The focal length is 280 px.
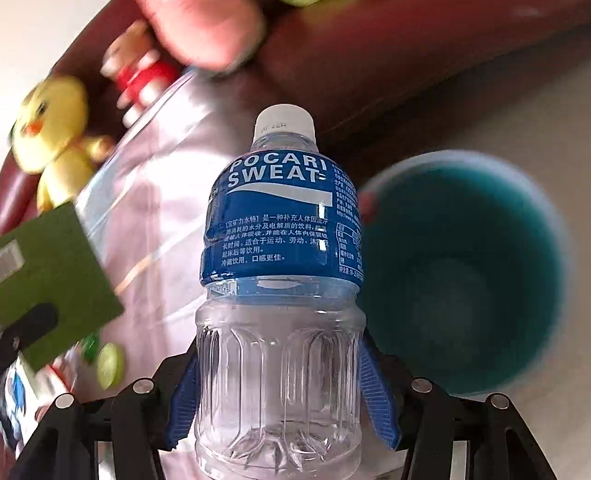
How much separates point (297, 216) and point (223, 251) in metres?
0.028

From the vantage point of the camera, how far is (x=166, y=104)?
44.3 cm

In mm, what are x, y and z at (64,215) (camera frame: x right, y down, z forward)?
(-167, -22, 155)

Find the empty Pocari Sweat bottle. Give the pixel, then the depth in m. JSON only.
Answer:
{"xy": [283, 286], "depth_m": 0.090}

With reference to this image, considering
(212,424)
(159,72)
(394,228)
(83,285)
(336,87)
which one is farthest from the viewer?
(159,72)

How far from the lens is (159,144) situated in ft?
1.402

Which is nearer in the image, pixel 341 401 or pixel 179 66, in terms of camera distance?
pixel 341 401

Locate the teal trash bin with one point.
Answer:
[463, 281]

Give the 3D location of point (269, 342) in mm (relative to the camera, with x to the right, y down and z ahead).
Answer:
(-8, 31, 82)

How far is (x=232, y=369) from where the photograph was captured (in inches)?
3.22

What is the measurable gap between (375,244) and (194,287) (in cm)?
19.5

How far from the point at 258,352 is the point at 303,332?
0.050 feet

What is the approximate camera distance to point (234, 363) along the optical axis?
0.082 metres

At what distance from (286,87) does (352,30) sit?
7.60 inches

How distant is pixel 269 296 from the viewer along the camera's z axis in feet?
0.291

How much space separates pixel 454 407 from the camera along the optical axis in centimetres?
6.4

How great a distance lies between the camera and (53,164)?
2.077 ft

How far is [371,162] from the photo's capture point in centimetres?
62.6

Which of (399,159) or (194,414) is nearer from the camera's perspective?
(194,414)
